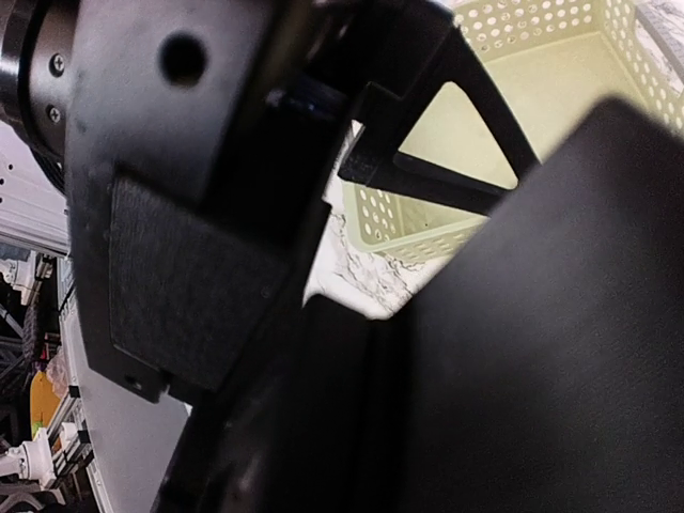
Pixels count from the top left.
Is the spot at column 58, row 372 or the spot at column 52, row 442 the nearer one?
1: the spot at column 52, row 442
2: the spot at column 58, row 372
1
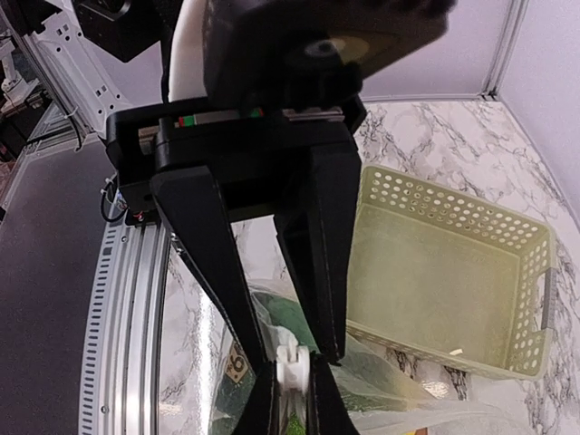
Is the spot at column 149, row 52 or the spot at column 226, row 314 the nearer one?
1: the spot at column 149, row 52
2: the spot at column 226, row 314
2
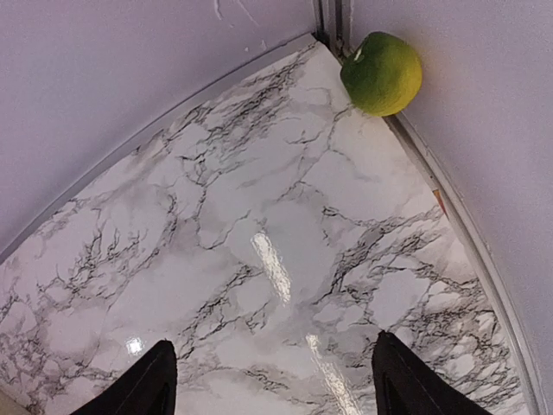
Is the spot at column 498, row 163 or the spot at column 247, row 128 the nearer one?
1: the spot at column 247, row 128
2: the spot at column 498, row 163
2
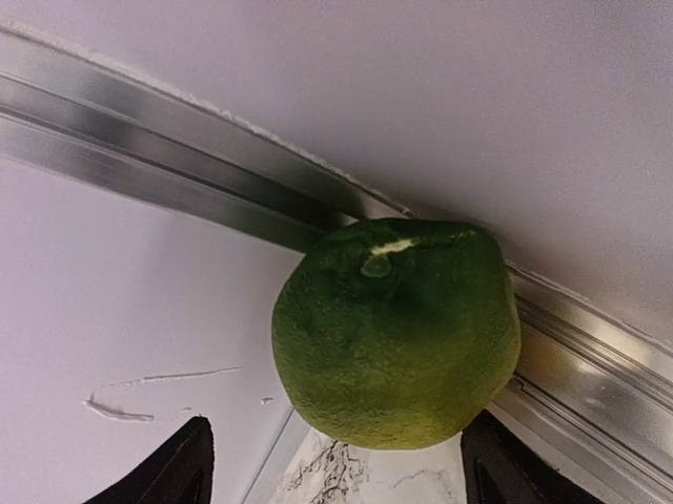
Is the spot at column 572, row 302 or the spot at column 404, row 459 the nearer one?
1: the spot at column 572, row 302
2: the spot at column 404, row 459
1
